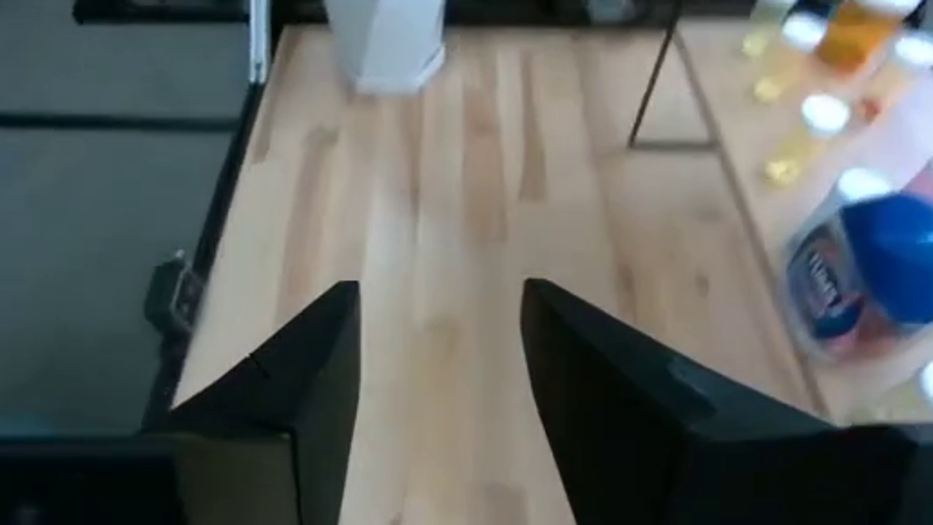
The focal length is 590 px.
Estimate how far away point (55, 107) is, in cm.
201.6
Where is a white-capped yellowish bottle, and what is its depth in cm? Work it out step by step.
Location: (823, 122)
Edge pixels: (781, 186), (834, 97)
Size in the image = √((834 - 781)² + (186 - 97)²) = 104 px
True size ≈ 6.9 cm
Distance from the camera = focal length · true size / size in the image = 590 · 6.9 / 104 = 39.1 cm
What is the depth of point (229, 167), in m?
0.630
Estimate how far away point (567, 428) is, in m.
0.091
